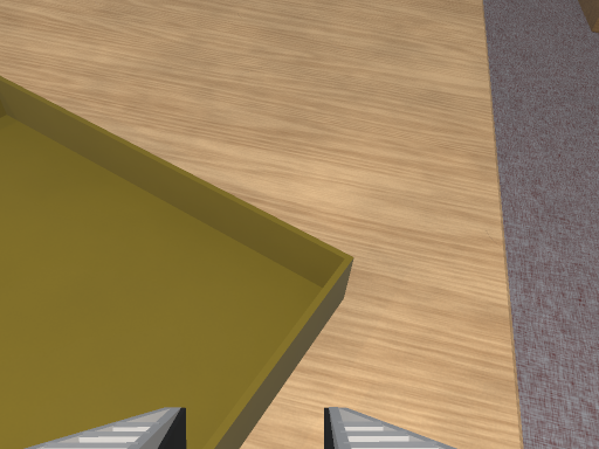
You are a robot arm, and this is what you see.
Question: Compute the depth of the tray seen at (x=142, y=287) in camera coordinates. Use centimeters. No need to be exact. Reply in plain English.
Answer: Looks like 19 cm.

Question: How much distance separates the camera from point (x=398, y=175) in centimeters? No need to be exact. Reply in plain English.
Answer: It's about 25 cm away.

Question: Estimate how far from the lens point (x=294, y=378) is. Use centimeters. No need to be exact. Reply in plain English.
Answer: Around 17 cm.

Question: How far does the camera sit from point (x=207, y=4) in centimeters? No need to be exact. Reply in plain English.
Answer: Estimated at 37 cm.

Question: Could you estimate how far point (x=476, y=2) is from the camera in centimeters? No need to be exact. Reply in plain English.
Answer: I'd say 42 cm.

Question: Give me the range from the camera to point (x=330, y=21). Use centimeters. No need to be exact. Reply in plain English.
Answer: Approximately 37 cm.

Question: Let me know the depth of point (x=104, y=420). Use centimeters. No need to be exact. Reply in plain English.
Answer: Point (x=104, y=420) sits about 15 cm away.

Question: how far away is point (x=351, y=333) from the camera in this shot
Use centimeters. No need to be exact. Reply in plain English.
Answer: 18 cm, roughly.

